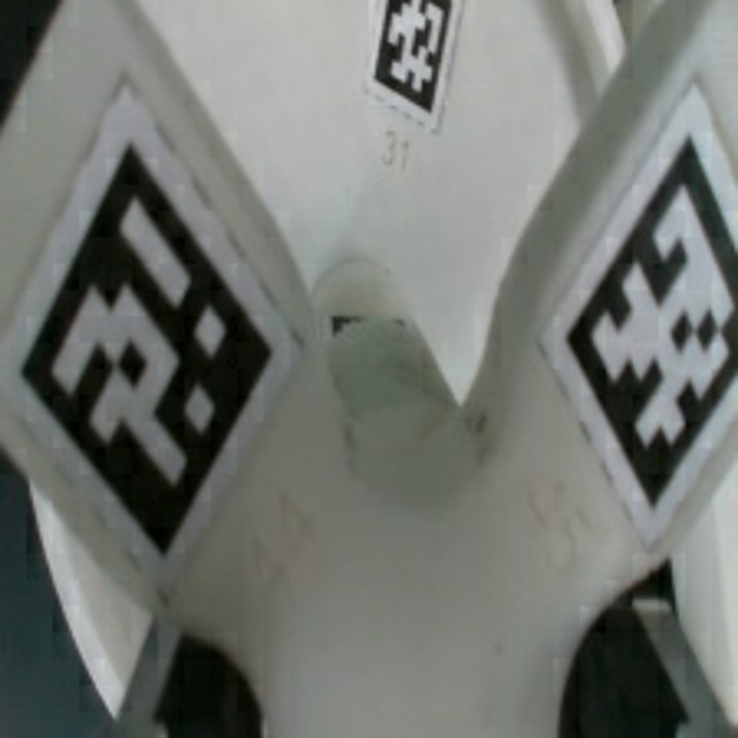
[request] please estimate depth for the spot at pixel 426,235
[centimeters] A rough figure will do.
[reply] around 17 centimeters
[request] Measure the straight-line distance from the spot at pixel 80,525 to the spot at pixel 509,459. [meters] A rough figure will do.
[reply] around 0.05 meters
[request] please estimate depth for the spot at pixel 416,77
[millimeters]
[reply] around 165 millimeters
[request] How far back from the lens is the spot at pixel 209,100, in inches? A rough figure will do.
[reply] around 6 inches
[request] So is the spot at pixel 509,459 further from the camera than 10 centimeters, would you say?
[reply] nope
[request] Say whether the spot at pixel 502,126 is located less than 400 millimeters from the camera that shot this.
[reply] yep
